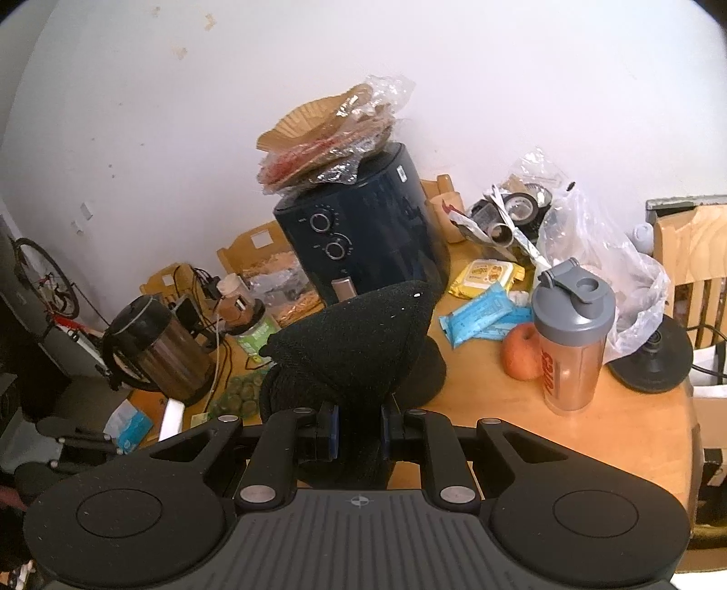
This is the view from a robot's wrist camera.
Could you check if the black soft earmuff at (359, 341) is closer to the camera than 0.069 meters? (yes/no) No
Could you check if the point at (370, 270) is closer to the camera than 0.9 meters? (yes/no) Yes
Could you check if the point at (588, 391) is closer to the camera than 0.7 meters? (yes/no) Yes
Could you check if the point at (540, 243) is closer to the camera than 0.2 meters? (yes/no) No
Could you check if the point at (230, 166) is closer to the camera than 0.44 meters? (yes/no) No
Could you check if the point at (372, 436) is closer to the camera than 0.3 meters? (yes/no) Yes
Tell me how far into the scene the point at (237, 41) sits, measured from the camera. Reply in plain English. Looking through the camera, the point at (237, 41) is about 0.617 meters away.
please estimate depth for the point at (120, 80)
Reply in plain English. Measured from the camera, the point at (120, 80) is 0.719 meters away.
